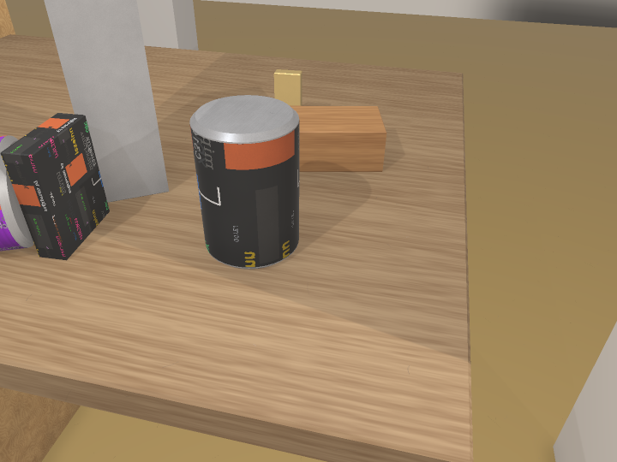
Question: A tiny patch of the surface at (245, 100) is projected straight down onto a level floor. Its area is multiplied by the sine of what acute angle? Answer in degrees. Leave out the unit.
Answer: 90

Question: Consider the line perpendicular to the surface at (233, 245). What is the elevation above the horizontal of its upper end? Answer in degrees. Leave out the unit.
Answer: 0

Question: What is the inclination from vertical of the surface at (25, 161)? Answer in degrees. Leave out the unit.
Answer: 0

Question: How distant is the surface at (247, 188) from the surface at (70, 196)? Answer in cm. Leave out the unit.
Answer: 14.5

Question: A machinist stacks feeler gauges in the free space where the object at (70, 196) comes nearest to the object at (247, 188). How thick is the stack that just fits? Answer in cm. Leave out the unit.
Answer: 9.5

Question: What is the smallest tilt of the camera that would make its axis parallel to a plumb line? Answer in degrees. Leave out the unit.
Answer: 54

